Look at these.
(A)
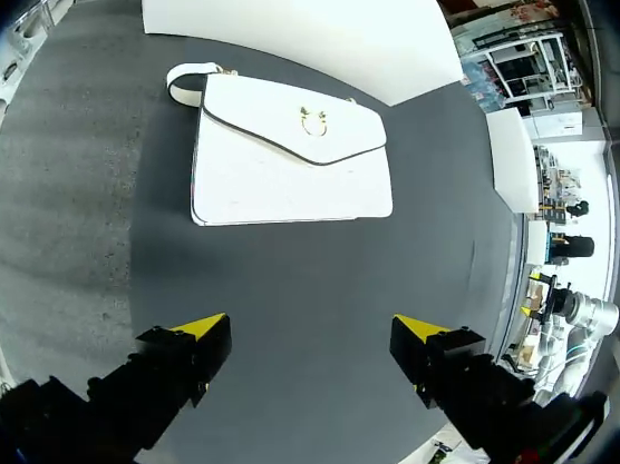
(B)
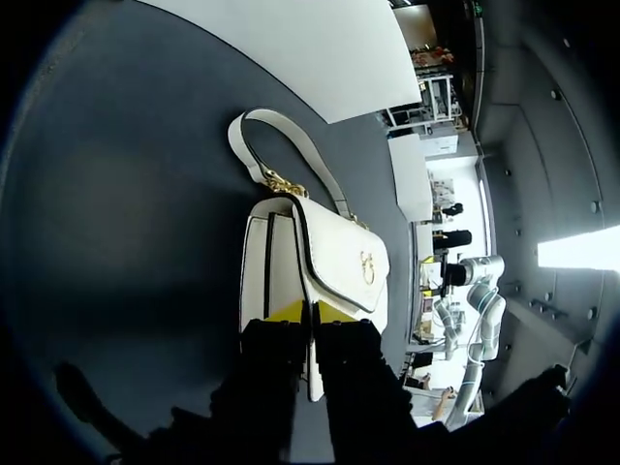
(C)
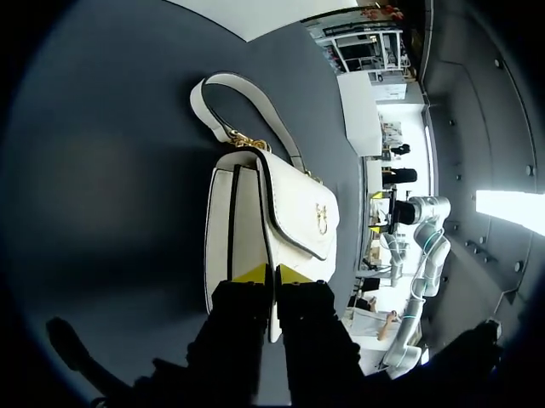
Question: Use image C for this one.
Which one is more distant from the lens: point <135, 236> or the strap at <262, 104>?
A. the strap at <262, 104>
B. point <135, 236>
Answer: A. the strap at <262, 104>

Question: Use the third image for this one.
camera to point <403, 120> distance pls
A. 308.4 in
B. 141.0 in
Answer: B. 141.0 in

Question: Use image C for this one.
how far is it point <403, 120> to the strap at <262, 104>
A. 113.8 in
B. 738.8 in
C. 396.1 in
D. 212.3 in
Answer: D. 212.3 in

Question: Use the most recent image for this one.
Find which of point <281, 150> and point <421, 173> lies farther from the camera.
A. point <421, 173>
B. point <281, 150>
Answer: A. point <421, 173>

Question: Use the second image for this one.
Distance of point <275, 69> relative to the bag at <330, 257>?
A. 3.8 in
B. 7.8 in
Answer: B. 7.8 in

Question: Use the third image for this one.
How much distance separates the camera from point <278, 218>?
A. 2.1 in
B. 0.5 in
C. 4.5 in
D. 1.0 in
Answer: C. 4.5 in

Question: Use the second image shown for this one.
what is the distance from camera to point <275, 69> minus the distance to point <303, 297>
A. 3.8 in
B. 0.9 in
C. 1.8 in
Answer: C. 1.8 in

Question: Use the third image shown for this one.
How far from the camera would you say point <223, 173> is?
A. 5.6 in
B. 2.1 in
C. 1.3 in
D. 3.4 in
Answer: A. 5.6 in

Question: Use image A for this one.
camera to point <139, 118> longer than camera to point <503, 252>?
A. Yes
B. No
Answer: B. No

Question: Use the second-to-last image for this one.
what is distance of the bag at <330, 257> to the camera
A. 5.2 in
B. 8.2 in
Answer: A. 5.2 in

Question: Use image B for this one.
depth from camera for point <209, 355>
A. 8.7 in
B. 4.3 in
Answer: B. 4.3 in

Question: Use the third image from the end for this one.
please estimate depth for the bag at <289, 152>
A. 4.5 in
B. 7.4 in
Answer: B. 7.4 in

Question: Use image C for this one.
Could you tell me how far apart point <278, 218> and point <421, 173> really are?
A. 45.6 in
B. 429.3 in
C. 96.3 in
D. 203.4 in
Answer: D. 203.4 in

